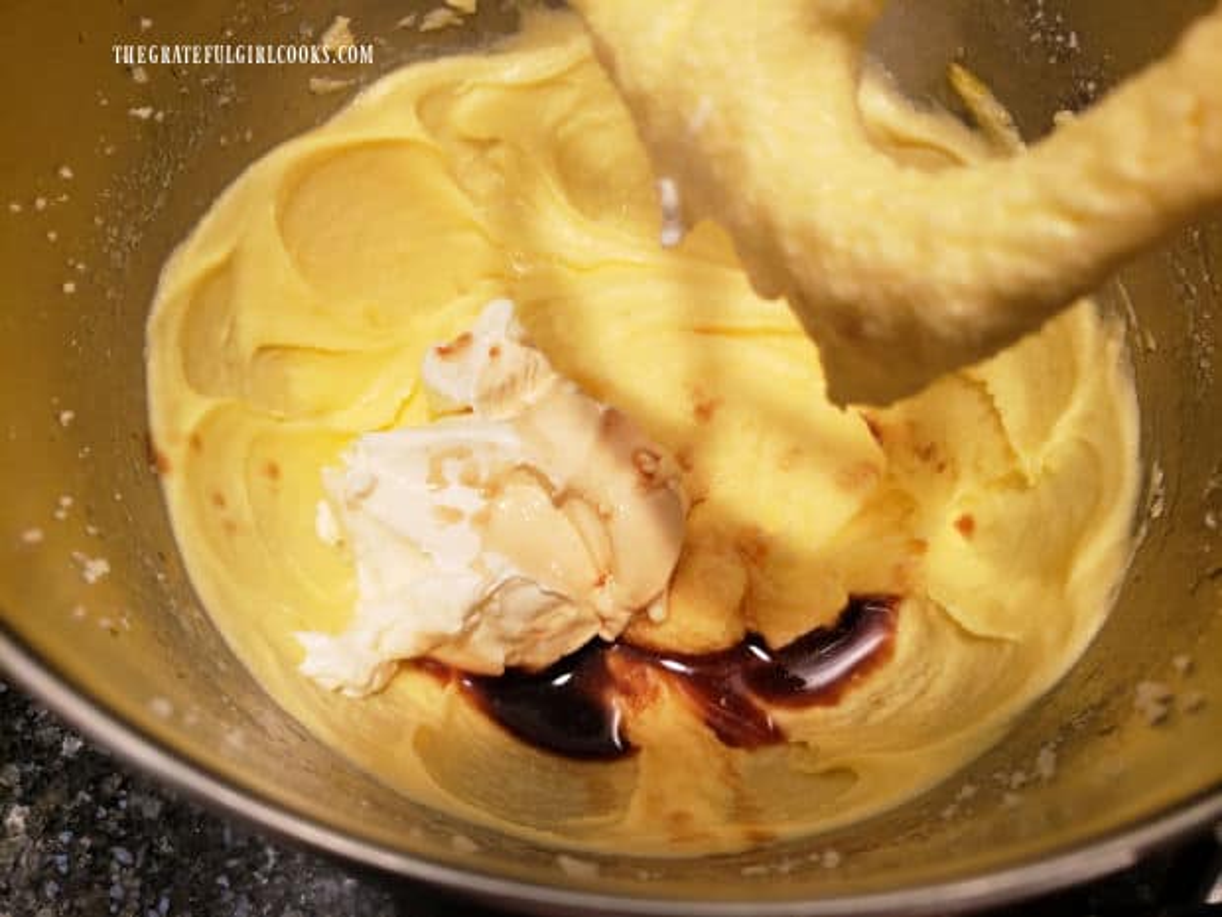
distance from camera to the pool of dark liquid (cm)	30.6
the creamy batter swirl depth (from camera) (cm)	32.6
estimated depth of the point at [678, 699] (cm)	30.3
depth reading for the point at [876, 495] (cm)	31.7
